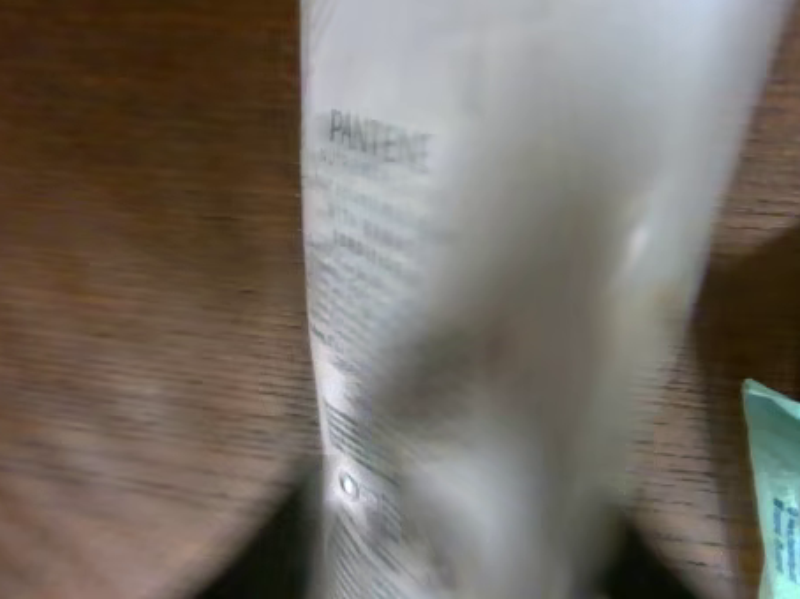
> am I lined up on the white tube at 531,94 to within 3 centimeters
no
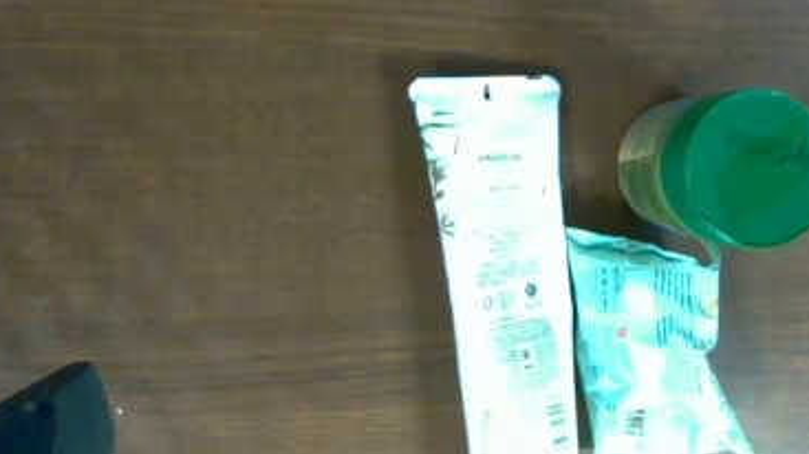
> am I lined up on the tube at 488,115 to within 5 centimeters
no
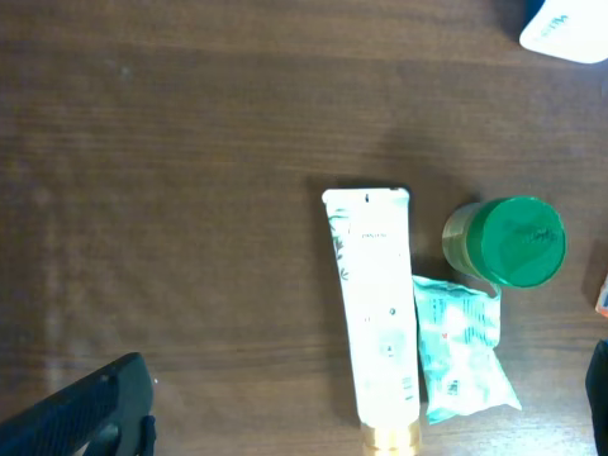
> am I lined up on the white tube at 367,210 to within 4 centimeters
no
